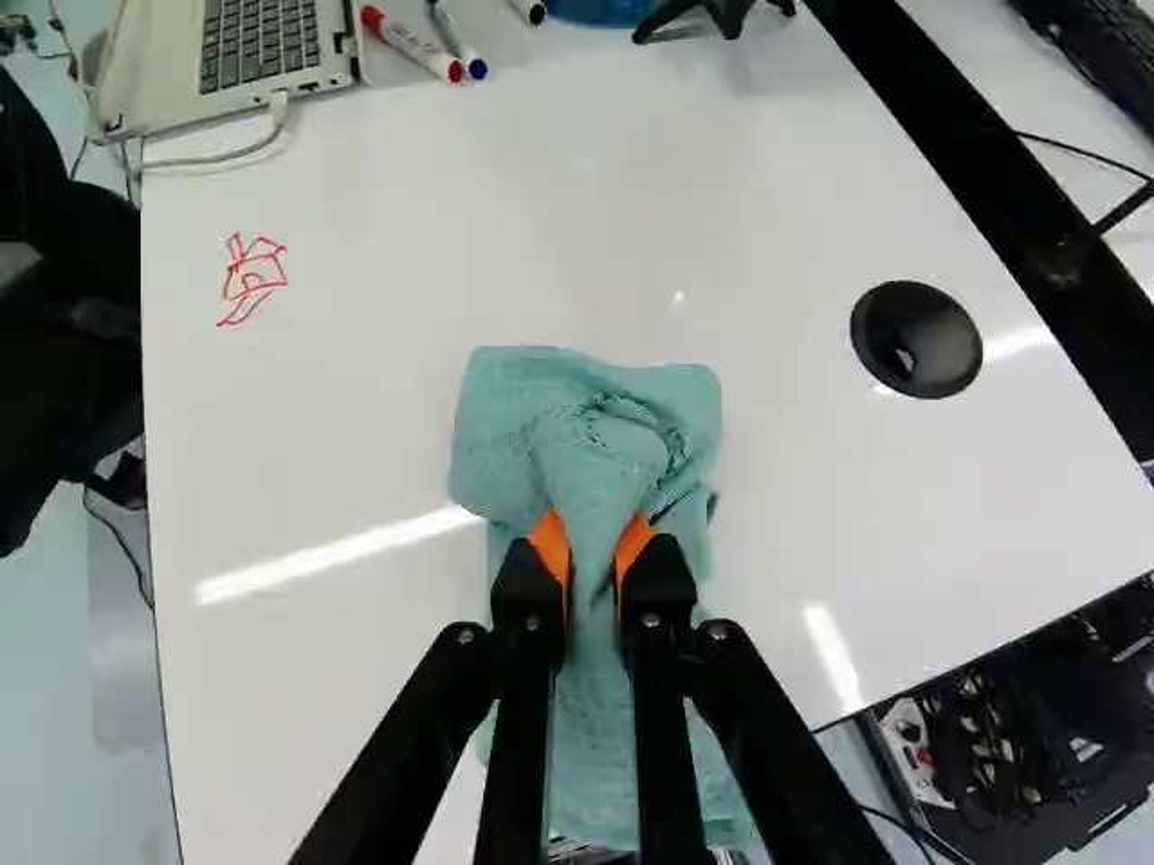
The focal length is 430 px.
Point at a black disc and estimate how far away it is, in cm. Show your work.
Pixel: (915, 339)
Edges: (851, 340), (981, 340)
Apparent size = 981 - 851 = 130 px
Physical size: about 9.1 cm
Distance = focal length * physical size / apparent size = 430 * 9.1 / 130 = 30.1 cm
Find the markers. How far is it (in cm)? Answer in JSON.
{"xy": [412, 42], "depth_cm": 35.4}
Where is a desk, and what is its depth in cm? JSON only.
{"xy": [345, 413], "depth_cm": 26.9}
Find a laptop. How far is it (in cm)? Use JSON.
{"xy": [278, 45], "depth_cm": 35.3}
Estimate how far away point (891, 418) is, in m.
0.28
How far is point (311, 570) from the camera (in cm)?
23.8
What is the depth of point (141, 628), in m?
0.96
